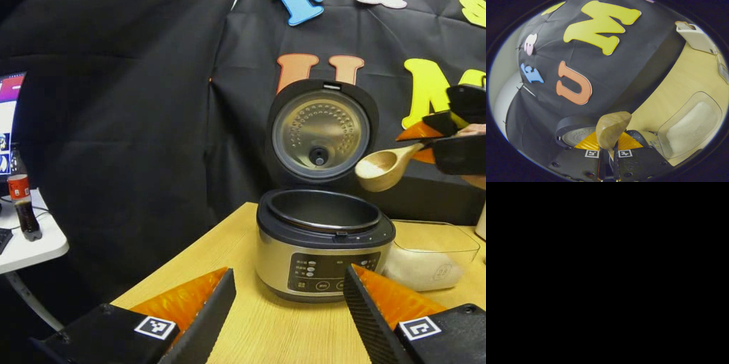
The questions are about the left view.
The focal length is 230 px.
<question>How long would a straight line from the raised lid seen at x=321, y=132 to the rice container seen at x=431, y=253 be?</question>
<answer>30.4 cm.</answer>
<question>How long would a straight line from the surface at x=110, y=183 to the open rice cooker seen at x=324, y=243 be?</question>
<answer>73.2 cm.</answer>
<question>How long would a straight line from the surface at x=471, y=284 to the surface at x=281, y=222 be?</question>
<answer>40.8 cm.</answer>
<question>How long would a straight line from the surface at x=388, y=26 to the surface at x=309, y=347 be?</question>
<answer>96.2 cm.</answer>
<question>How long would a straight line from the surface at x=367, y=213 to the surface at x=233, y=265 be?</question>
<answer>25.3 cm.</answer>
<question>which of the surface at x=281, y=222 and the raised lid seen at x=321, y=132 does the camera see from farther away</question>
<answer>The raised lid seen at x=321, y=132.</answer>
